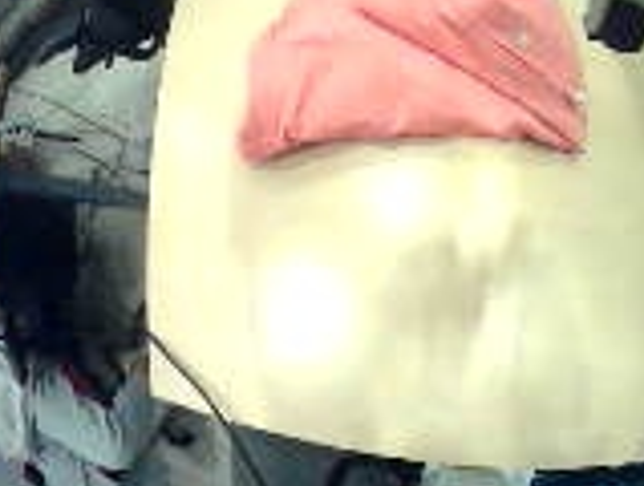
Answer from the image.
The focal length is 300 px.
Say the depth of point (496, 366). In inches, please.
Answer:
That's 9.7 inches.
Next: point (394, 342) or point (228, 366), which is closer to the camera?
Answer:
It's point (394, 342).
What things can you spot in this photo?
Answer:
I can see a pink folded cloth, a pale table, a dark cable, and blurry dark and light items around the table.
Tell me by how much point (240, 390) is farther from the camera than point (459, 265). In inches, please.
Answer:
About 1.9 inches.
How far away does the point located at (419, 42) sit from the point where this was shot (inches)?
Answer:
10.1 inches from the camera.
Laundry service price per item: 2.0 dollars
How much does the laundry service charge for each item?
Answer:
It charges 2.0 dollars per item.
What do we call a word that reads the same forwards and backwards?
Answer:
It is called a palindrome.
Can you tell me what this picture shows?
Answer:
A folded piece of pink fabric lies at the far end of a shiny, pale tabletop, with a cluttered floor and a dark cable visible around the edges.
